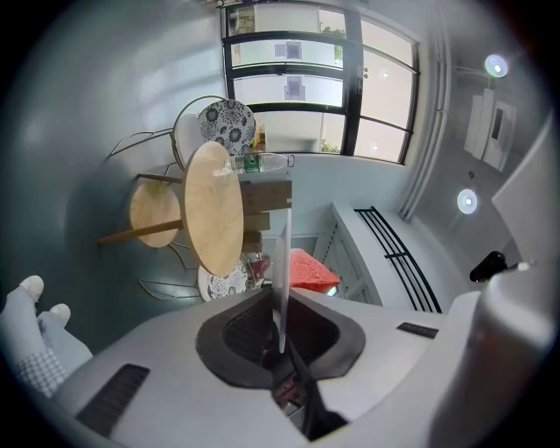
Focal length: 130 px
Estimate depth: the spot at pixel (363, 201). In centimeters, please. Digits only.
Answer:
296.6
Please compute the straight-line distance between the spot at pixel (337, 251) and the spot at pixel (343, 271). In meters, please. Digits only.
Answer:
0.559
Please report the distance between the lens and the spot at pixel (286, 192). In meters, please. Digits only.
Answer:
2.652
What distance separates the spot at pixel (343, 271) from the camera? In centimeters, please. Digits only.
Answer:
287.1
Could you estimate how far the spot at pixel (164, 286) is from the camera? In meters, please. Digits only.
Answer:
0.777
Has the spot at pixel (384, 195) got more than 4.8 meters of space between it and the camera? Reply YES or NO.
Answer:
NO
